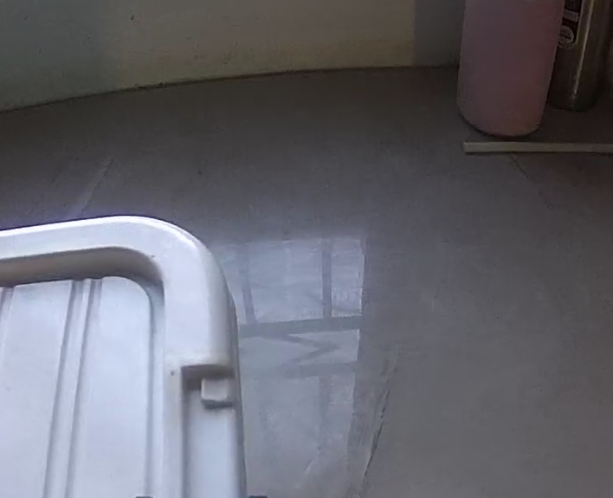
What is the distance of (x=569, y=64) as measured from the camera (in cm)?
55.4

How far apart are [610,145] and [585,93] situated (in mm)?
63

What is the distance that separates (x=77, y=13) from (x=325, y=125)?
25.7cm

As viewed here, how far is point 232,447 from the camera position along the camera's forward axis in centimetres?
15.8

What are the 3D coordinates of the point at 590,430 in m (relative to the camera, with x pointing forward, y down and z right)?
(0.366, 0.104, 0.182)

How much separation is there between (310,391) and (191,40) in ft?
1.237

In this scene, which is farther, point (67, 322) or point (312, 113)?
point (312, 113)

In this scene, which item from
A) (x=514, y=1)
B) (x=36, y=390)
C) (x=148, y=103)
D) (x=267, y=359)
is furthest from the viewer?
(x=148, y=103)

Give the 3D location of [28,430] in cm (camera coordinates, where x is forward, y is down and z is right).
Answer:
(16.3, 4.9, -7.7)

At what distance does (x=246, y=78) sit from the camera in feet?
2.098

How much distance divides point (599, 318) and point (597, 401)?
6.8 centimetres

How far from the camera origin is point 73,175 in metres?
0.548

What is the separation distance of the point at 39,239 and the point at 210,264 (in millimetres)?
69

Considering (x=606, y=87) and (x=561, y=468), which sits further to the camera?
(x=606, y=87)

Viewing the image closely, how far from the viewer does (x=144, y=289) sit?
0.659 feet

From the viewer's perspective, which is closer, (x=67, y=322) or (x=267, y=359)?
(x=67, y=322)

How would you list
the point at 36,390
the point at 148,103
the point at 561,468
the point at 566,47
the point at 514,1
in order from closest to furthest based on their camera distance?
the point at 36,390
the point at 561,468
the point at 514,1
the point at 566,47
the point at 148,103

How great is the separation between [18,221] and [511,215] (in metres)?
0.403

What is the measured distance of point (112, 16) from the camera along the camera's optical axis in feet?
1.883

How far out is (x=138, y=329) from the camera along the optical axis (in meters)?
0.187

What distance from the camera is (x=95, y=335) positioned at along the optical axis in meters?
0.185

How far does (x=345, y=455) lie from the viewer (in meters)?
0.363

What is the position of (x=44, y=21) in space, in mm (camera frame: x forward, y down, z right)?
(566, -231, -242)
